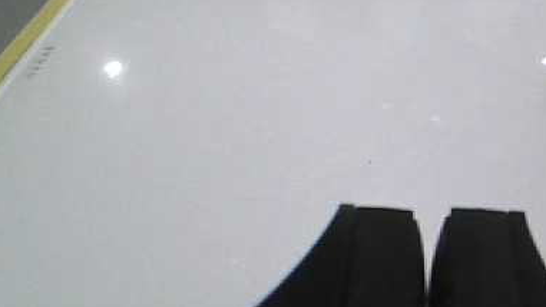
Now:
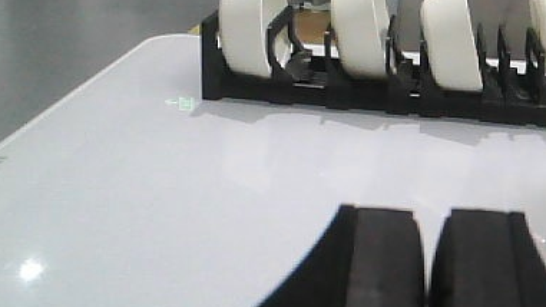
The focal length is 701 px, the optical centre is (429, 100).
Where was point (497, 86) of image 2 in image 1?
out of view
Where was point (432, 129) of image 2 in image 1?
out of view
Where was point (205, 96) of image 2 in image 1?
out of view
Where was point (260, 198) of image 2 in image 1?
[305, 76]
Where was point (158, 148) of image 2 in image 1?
[197, 22]
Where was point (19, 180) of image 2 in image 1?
[68, 73]
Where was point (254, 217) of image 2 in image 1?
[301, 99]
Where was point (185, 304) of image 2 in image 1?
[246, 207]
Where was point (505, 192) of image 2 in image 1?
out of view
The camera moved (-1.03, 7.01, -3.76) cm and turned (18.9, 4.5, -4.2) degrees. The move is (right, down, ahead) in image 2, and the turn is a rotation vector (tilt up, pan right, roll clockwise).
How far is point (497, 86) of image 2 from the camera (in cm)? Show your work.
Same point in image 1: out of view, so can't triangulate
Depth by eye ~ 75.7 cm
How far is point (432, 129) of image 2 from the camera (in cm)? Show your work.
Same point in image 1: out of view, so can't triangulate
Depth by eye ~ 68.7 cm
